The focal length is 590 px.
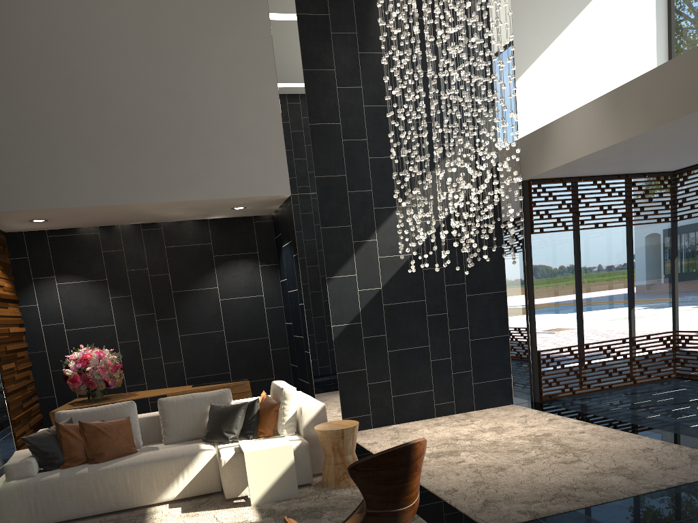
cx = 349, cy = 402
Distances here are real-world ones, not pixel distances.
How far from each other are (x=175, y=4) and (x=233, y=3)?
590 millimetres

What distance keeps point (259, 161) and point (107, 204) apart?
1.66 meters

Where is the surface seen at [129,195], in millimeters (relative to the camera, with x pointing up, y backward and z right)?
(2146, -6074, -2265)

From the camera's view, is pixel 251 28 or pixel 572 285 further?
pixel 572 285

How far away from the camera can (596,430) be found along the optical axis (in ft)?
19.7

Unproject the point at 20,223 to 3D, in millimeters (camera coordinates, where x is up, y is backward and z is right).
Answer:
(1974, -6455, -3604)

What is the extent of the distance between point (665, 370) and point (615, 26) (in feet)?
14.8

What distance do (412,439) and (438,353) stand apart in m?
1.41

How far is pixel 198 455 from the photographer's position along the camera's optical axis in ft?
16.8

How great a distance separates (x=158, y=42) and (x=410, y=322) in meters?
3.97

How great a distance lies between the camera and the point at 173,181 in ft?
20.3

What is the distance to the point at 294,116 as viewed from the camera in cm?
644

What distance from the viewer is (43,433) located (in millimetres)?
5037

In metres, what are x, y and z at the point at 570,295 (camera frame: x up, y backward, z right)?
(1.41, -7.73, 2.91)

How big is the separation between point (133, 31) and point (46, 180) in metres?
1.73

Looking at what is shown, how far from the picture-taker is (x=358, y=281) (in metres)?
6.89

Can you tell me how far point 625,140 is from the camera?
5668 mm

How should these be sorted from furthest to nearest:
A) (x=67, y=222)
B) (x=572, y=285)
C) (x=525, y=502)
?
(x=572, y=285) > (x=67, y=222) > (x=525, y=502)

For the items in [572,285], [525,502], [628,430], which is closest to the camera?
[525,502]

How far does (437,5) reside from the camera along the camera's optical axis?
5.41 meters

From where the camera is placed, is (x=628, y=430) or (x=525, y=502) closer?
(x=525, y=502)

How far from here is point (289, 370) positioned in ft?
26.6

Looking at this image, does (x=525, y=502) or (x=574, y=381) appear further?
(x=574, y=381)
